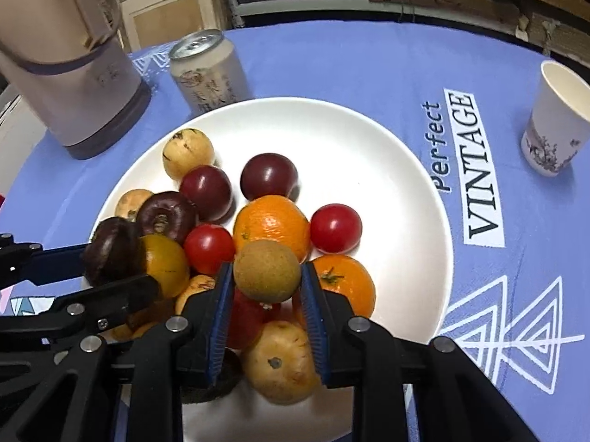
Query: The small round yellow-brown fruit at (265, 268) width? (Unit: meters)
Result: 0.027 meters
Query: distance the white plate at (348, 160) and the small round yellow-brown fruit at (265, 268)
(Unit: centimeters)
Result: 12.9 centimeters
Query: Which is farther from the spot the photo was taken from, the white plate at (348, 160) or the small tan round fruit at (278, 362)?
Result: The white plate
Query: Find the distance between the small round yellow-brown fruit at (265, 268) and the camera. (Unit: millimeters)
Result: 107 millimeters
